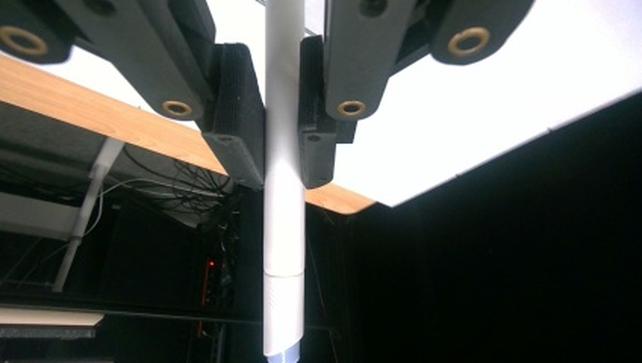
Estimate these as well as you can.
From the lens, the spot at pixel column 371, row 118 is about 372 millimeters away.
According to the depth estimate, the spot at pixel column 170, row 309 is 925 millimeters from the camera.
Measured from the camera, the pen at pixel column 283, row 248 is 87 millimeters away.
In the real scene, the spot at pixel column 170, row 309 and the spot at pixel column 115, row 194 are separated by 964 millimeters, point to point.
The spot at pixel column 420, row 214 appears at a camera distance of 1024 millimeters.
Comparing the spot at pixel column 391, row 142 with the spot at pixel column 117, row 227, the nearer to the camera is the spot at pixel column 391, row 142.
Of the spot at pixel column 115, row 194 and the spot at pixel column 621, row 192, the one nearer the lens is the spot at pixel column 621, row 192.
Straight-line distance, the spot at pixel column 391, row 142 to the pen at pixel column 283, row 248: 345 millimeters.
